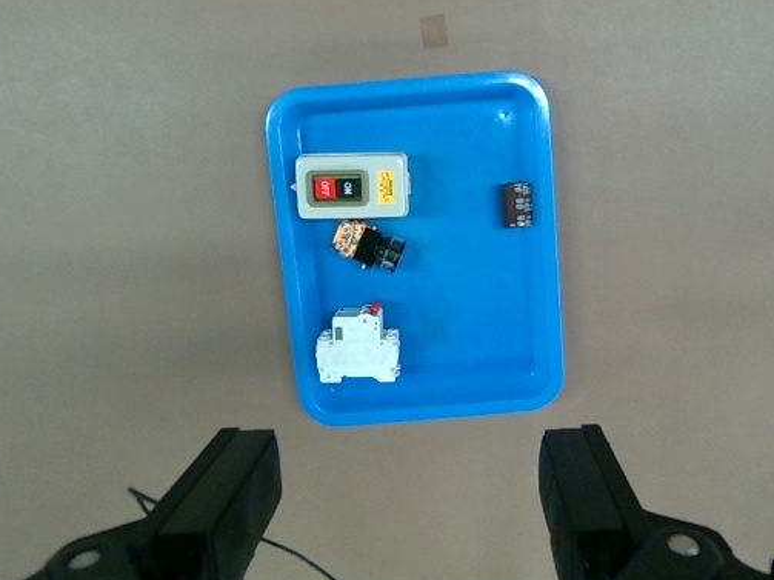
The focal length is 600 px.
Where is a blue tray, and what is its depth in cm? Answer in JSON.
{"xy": [471, 296], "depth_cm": 61.0}
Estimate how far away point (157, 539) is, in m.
0.158
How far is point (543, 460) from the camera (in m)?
0.206
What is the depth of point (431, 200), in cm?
59.3
